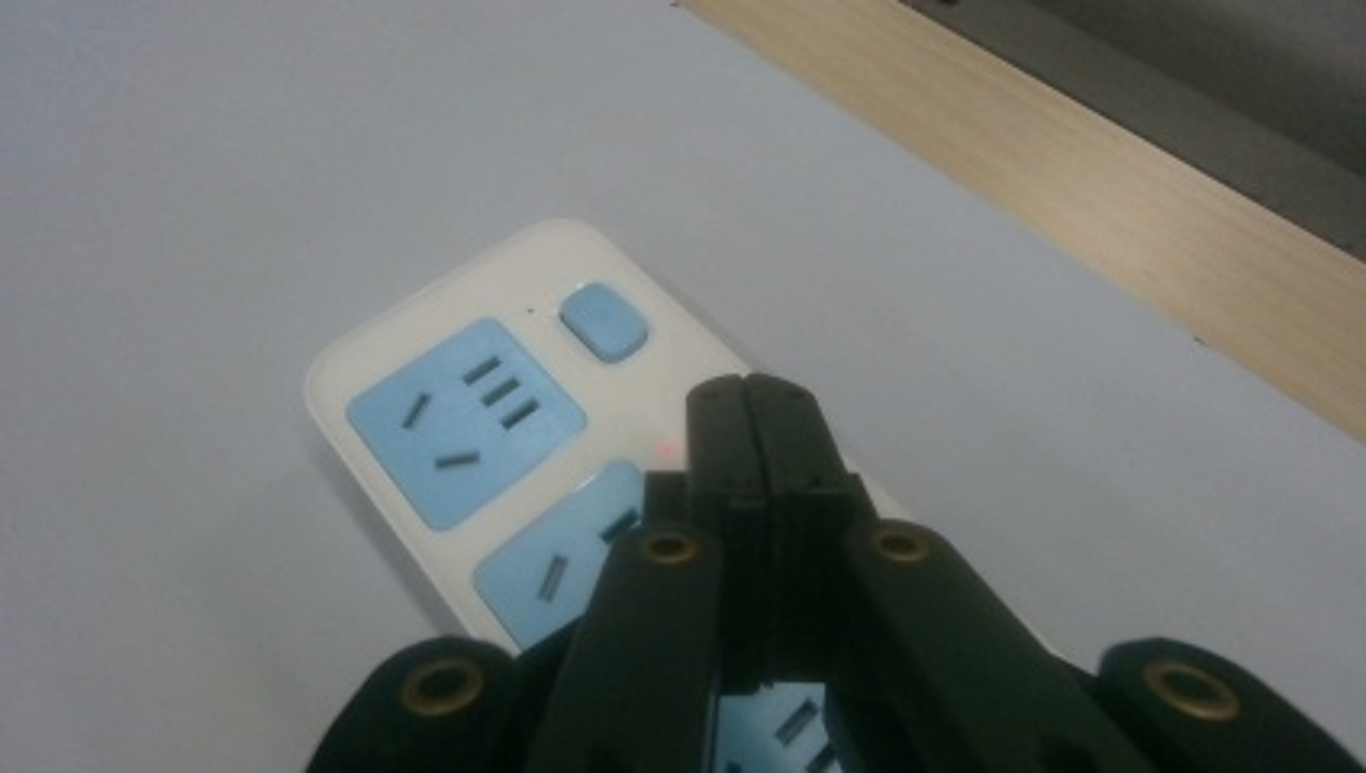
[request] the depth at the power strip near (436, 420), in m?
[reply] About 0.132 metres
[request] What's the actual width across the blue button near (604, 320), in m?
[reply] About 0.013 metres
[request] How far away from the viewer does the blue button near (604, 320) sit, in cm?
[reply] About 14.3 centimetres
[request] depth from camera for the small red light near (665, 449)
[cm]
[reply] About 13.2 centimetres
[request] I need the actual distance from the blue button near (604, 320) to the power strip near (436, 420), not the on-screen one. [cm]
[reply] About 3.8 centimetres
